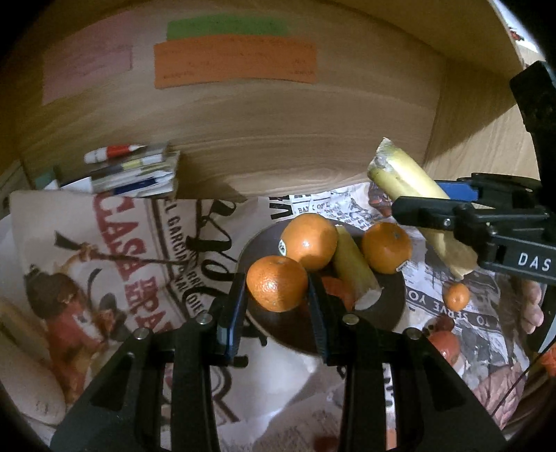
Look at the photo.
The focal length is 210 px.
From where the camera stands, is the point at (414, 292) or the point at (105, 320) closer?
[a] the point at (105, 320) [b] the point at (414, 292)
a
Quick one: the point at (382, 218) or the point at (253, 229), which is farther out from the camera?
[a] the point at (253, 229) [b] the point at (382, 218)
b
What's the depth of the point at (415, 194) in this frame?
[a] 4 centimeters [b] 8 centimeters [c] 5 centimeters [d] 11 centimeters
d
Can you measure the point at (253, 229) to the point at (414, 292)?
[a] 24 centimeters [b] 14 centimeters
a
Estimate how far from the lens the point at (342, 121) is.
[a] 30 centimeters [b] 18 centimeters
a
